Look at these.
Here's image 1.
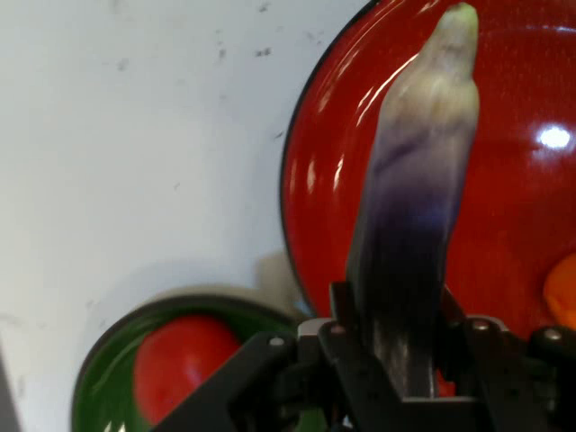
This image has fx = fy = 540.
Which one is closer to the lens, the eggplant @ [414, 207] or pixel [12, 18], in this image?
Checking the eggplant @ [414, 207] against pixel [12, 18], the one with less depth is the eggplant @ [414, 207].
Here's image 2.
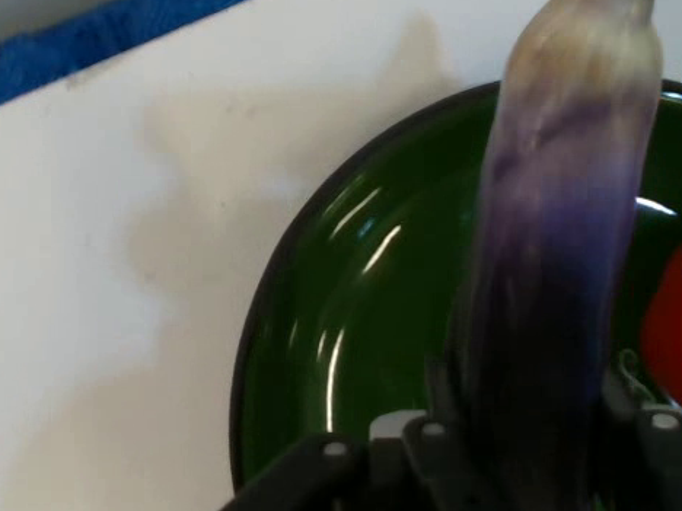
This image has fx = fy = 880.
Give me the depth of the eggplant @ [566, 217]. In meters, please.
The eggplant @ [566, 217] is at a depth of 0.141m.
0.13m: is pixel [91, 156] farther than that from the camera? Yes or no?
yes
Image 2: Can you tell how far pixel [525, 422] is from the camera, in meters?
Pixel [525, 422] appears at a camera distance of 0.153m.
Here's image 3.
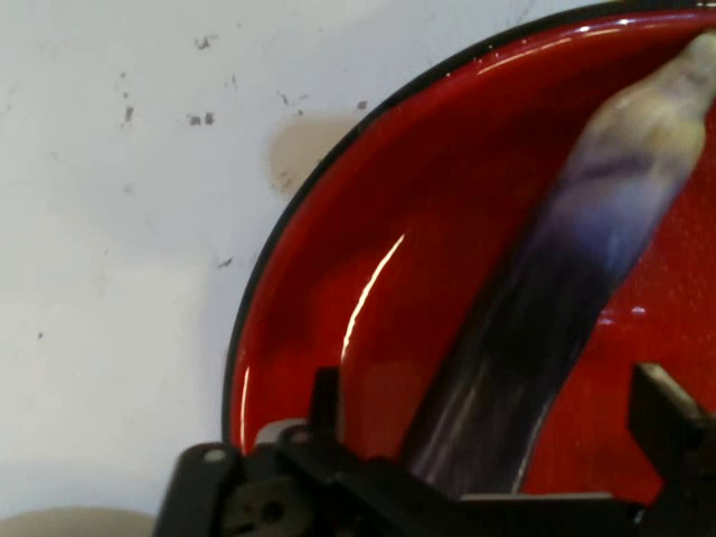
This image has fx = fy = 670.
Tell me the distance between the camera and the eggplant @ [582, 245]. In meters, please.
Along the camera's viewing axis, the eggplant @ [582, 245] is 0.181m out.
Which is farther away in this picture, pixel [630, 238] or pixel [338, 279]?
From the camera's viewpoint, the farther of pixel [630, 238] and pixel [338, 279] is pixel [338, 279].
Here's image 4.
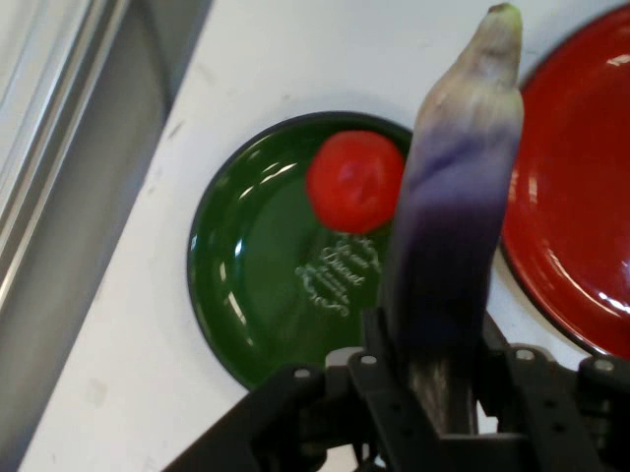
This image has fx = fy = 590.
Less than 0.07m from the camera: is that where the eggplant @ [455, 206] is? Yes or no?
no
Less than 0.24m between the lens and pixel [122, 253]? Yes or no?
no
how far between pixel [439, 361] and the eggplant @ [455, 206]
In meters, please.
Taking depth into account, pixel [439, 361] and the eggplant @ [455, 206] are 0.041m apart.
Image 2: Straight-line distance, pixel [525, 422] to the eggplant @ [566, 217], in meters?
The distance from pixel [525, 422] to the eggplant @ [566, 217] is 0.037m.
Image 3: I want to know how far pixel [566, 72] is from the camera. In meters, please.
In camera coordinates, pixel [566, 72] has a depth of 0.187m.
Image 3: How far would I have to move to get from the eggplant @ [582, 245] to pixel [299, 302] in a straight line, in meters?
From the eggplant @ [582, 245] to pixel [299, 302] it is 0.086m.
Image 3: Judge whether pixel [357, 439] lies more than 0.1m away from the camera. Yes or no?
yes
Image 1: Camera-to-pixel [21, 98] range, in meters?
The z-distance from the camera to pixel [21, 98] is 0.371m.
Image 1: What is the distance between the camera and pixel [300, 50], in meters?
The z-distance from the camera to pixel [300, 50] is 0.312m.
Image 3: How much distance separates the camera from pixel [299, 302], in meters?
Pixel [299, 302] is at a depth of 0.212m.
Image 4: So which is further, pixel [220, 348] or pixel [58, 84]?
Comparing how far pixel [220, 348] and pixel [58, 84] are from the camera, the farther is pixel [58, 84].
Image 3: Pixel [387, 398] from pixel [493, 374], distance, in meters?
The real-world distance between pixel [387, 398] and pixel [493, 374] is approximately 0.054m.
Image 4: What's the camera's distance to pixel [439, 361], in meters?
The camera is separated from pixel [439, 361] by 0.153m.
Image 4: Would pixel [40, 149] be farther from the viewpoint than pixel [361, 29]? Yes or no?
yes
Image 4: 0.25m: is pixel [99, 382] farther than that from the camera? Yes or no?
yes
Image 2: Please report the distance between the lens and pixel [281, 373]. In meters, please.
Along the camera's viewing axis, pixel [281, 373] is 0.284m out.
